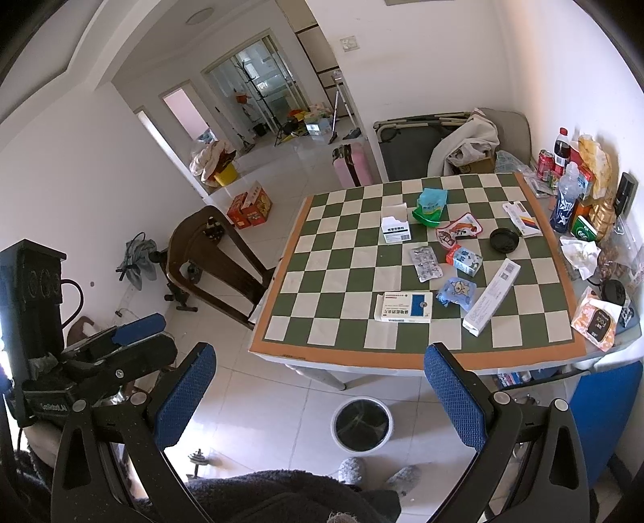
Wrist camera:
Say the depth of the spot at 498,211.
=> 0.63 m
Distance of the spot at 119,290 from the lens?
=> 1.77 m
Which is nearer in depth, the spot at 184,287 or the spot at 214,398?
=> The spot at 184,287
